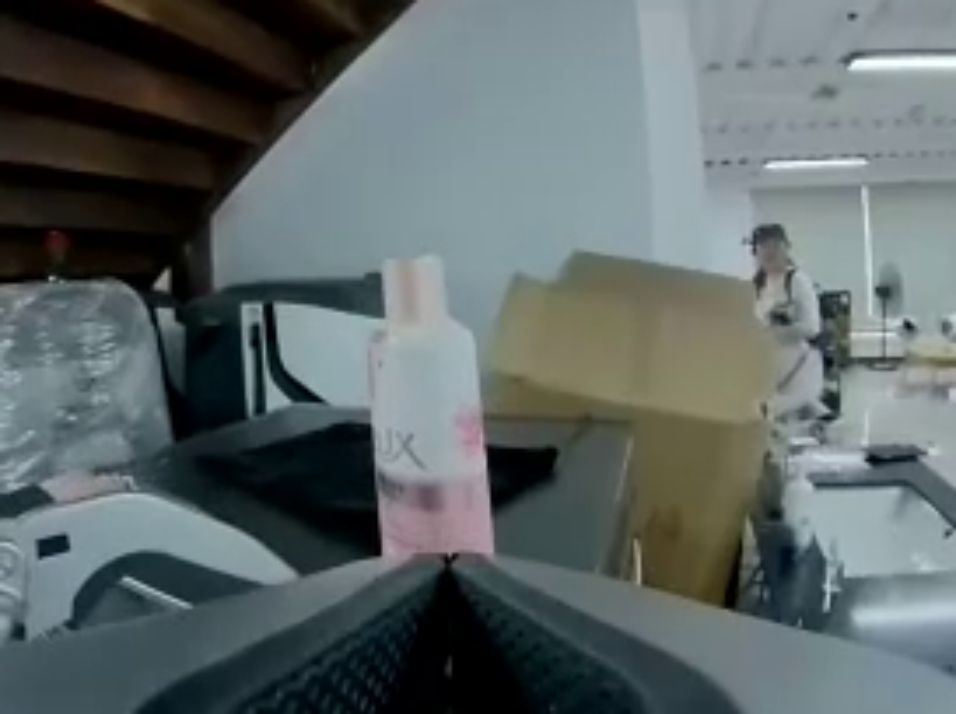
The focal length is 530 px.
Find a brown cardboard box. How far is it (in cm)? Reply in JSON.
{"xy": [649, 344], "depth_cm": 99.3}
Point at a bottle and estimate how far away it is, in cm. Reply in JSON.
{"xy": [428, 446], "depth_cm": 23.5}
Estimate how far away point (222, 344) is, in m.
1.363
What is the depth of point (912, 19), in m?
2.449
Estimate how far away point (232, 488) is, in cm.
50.9
